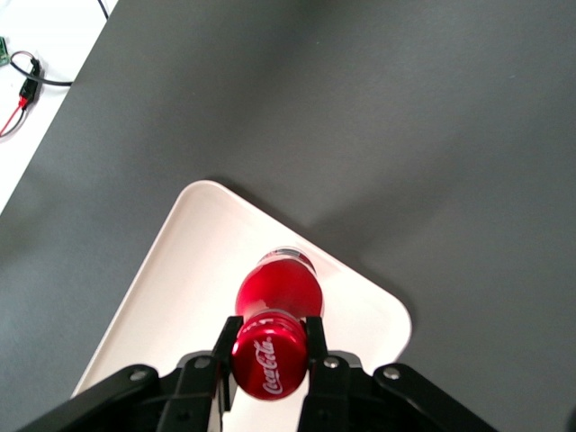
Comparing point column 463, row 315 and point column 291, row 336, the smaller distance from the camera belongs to point column 291, row 336.
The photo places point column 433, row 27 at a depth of 31.4 centimeters.
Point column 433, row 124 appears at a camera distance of 31.9 centimeters.
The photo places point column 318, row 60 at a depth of 33.7 centimeters.
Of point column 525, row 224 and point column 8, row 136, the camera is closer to point column 525, row 224.
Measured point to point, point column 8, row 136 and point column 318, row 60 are 38.4 centimeters apart.
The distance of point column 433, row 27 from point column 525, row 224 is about 19.7 centimeters.
